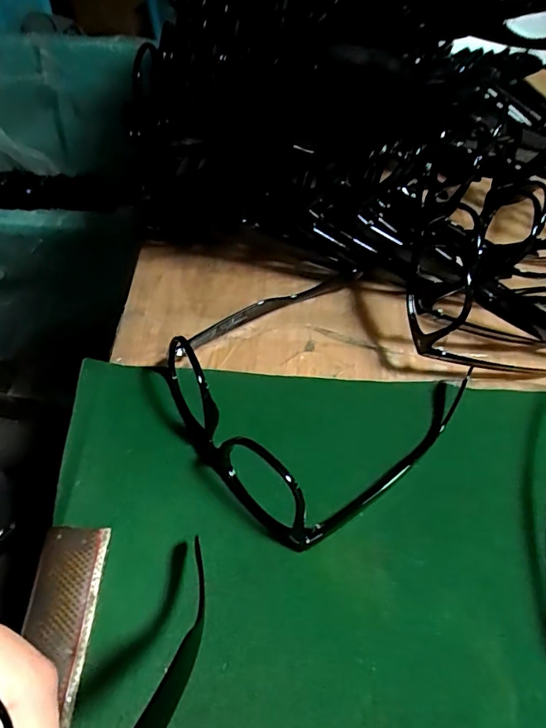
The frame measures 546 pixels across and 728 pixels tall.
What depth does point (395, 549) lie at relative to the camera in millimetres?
259

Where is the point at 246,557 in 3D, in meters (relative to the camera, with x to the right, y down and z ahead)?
(-0.014, 0.102, 0.255)

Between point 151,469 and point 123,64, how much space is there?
75.2cm

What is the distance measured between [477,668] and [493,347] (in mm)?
198

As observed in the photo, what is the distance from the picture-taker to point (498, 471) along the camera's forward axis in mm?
284

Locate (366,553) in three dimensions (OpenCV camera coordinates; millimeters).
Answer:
(50, 101, 258)

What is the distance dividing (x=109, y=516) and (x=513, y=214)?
0.39 meters

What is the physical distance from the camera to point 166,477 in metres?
0.28

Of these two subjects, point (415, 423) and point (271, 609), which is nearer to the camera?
point (271, 609)

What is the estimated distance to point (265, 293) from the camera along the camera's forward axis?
0.36 m

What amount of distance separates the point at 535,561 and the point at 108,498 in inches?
9.29

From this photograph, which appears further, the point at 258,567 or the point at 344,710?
the point at 258,567

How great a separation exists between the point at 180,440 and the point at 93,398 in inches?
2.46

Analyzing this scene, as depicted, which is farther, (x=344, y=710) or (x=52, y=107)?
(x=52, y=107)

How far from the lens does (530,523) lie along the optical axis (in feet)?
0.88

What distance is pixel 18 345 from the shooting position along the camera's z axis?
2.529 ft

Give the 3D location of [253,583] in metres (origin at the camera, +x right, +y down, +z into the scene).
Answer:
(-0.010, 0.113, 0.249)

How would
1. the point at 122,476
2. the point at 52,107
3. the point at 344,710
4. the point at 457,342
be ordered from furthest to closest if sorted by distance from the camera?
1. the point at 52,107
2. the point at 457,342
3. the point at 122,476
4. the point at 344,710

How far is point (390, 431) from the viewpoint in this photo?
0.967 ft

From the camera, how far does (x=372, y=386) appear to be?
31.8 cm

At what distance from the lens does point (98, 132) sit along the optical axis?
889 mm

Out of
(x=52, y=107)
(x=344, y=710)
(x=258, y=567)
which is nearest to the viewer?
(x=344, y=710)

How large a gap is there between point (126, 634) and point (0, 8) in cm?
141.3
